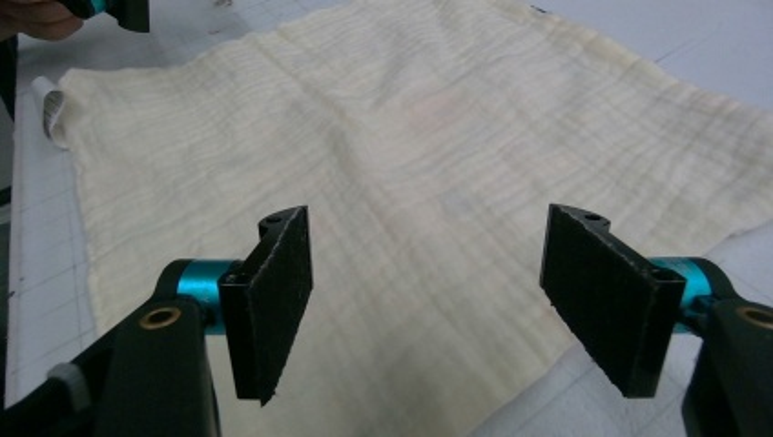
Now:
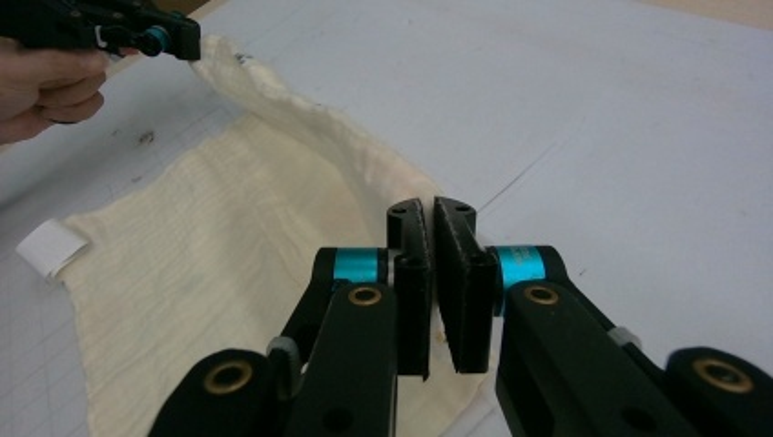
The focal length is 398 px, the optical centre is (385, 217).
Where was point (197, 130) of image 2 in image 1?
[284, 0]
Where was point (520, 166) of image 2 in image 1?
[659, 51]
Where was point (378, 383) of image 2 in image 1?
on the gripper
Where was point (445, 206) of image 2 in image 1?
on the gripper
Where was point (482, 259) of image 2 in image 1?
on the gripper
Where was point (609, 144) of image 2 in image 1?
[754, 41]
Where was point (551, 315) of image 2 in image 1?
on the gripper
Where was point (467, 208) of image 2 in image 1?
on the gripper
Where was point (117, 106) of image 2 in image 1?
out of view
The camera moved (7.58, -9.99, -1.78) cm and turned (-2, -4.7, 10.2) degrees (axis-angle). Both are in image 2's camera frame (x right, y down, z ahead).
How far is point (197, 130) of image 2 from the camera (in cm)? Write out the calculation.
Same point in image 1: (284, 0)
Lens distortion: small
Without the rotation = (284, 0) rotated by (2, 4.7, -10.2) degrees = (279, 5)
Parallax in y = 5 - 130 = -125 px
Pixels from centre = 5 - 217 = -212 px
Depth = (focal length * move down - pixels from centre * move ahead) / parallax = (398 * (-9.99) - (-212) * (-1.78)) / (-125) = (-3976.02 - 377.36) / (-125) = -4353.38 / (-125) = 34.8 cm
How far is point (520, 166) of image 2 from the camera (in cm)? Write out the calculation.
Same point in image 1: (659, 51)
Lens distortion: small
Without the rotation = (659, 51) rotated by (2, 4.7, -10.2) degrees = (677, -29)
Parallax in y = -29 - 166 = -195 px
Pixels from centre = -29 - 217 = -246 px
Depth = (focal length * move down - pixels from centre * move ahead) / parallax = (398 * (-9.99) - (-246) * (-1.78)) / (-195) = (-3976.02 - 437.88) / (-195) = -4413.9 / (-195) = 22.6 cm
